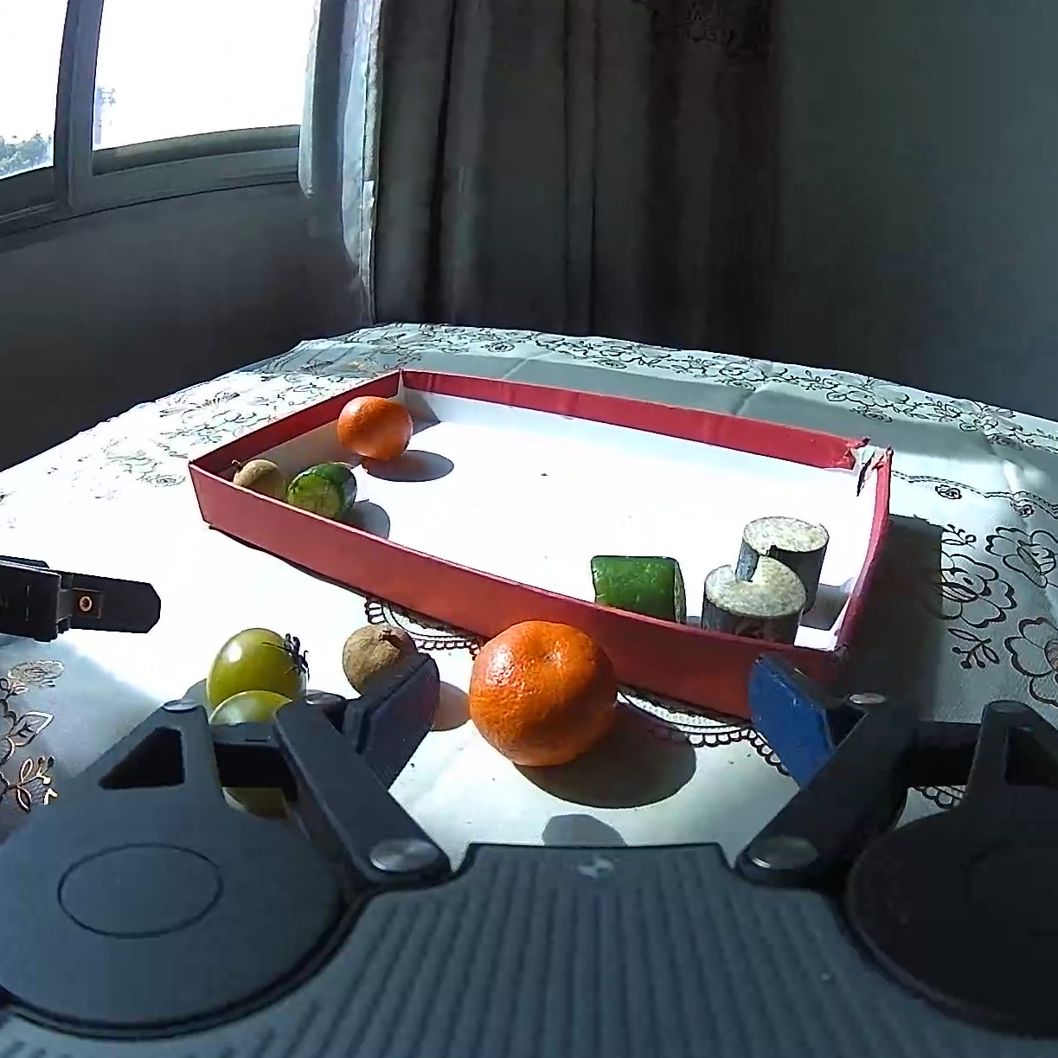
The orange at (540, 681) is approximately 4.2 centimeters in width.
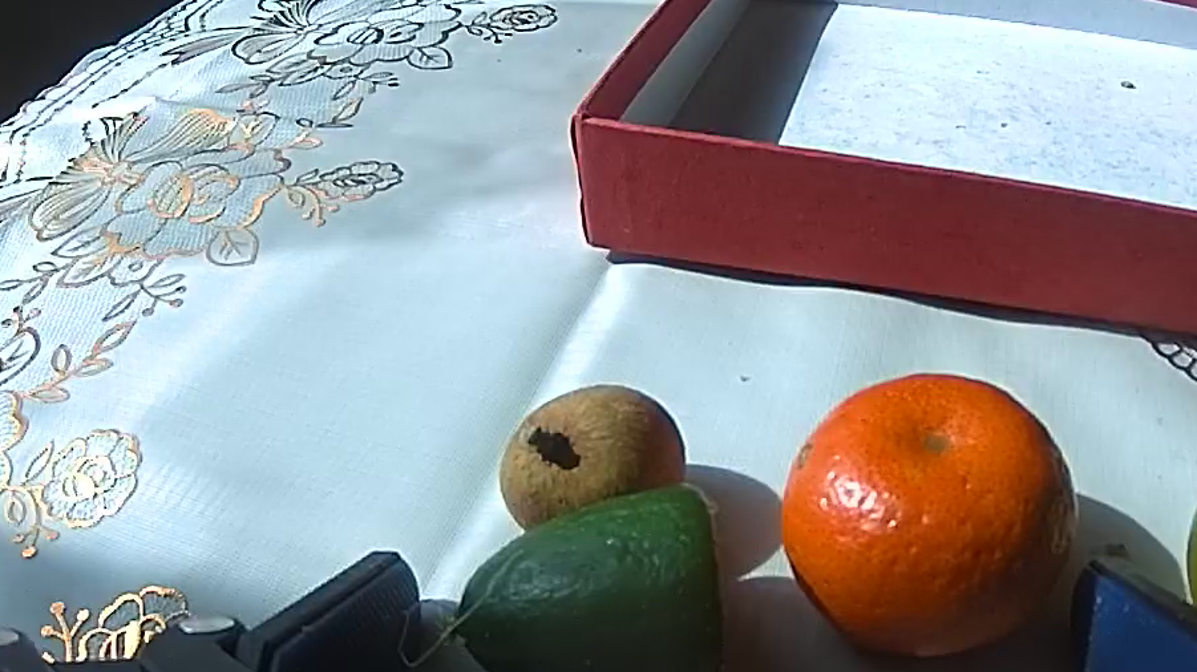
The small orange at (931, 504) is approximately 4.2 centimeters in width.
